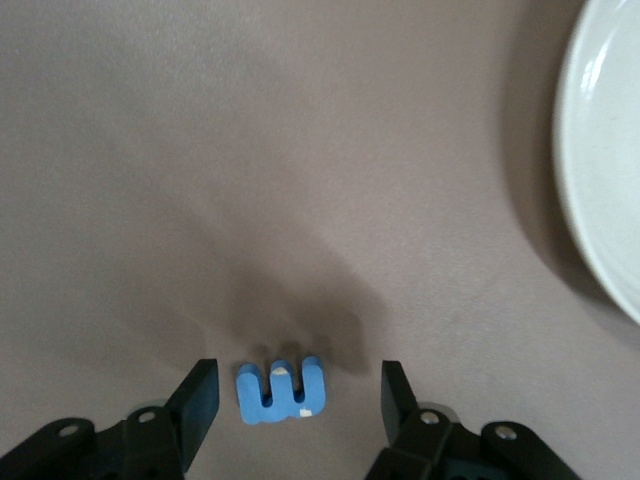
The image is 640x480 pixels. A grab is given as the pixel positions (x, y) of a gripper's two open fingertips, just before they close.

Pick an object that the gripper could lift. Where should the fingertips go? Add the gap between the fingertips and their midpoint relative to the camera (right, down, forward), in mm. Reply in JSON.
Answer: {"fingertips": [[213, 384], [350, 390]], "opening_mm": 59, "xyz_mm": [-17, 62, 166]}

